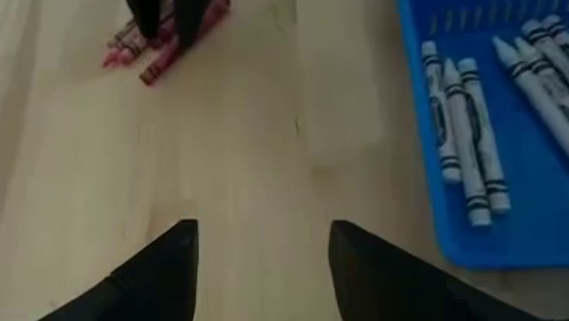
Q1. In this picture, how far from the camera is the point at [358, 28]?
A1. Approx. 27.7 centimeters.

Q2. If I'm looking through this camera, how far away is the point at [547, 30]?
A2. Approx. 24.1 centimeters.

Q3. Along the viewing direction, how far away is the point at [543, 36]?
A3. Approx. 24.0 centimeters.

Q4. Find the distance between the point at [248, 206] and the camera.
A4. Approx. 23.8 centimeters.

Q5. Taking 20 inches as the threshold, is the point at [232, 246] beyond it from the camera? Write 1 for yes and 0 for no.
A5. 0

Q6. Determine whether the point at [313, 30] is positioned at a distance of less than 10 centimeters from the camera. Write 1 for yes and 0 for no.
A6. 0

